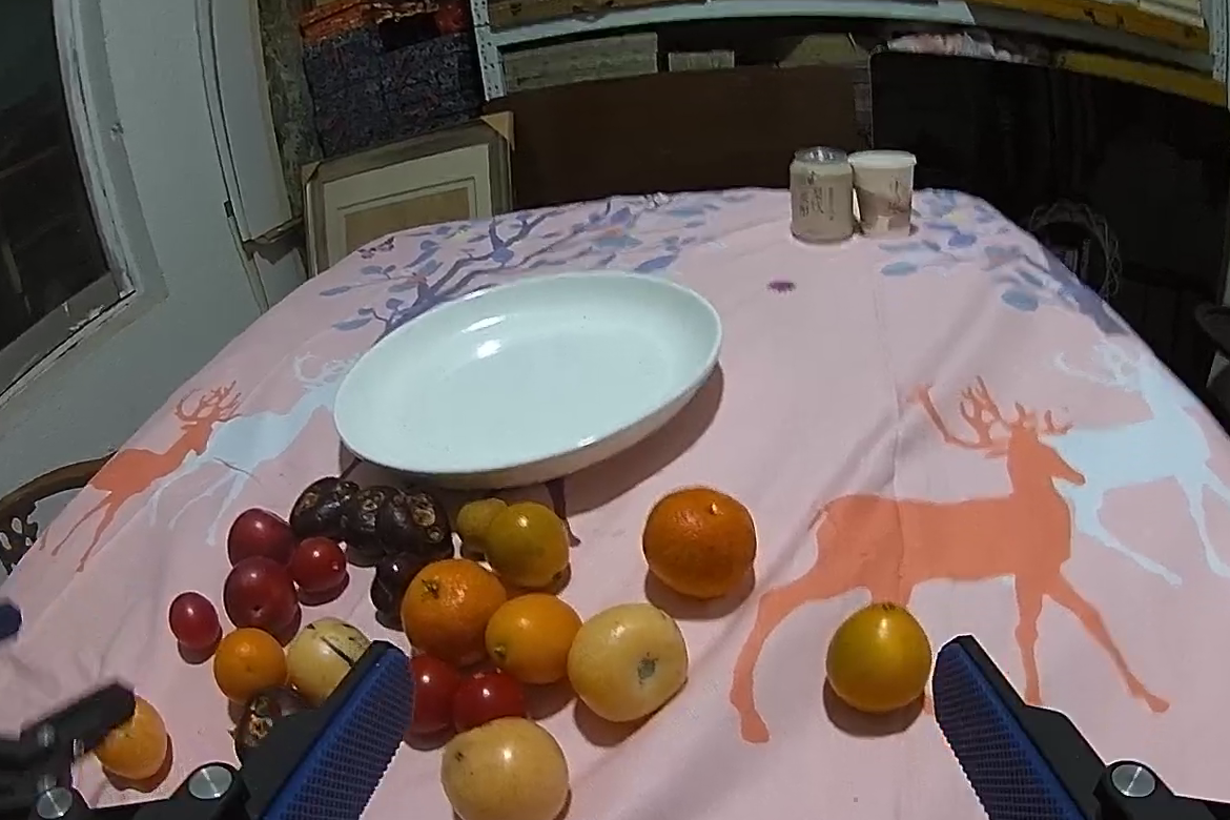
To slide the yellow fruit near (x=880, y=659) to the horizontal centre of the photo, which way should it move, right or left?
Left.
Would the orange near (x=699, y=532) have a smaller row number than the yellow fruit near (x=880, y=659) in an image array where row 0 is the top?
Yes.
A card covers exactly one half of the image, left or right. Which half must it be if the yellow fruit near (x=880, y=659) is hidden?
Right.
